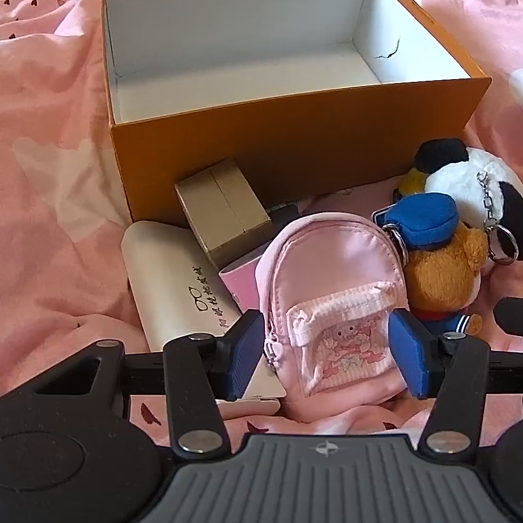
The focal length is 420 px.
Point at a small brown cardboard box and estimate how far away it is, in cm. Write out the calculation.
Pixel: (228, 221)
Edges: (192, 230), (254, 194)
Size in pixels = √((254 − 192)² + (230 − 194)²) = 72 px
Actual size ≈ 4.4 cm
Depth = focal length × actual size / size in pixels = 420 × 4.4 / 72 = 25.7 cm
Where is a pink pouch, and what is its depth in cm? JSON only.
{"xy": [328, 278], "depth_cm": 23.3}
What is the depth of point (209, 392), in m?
0.08
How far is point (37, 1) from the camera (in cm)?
43.4
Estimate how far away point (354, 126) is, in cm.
30.2
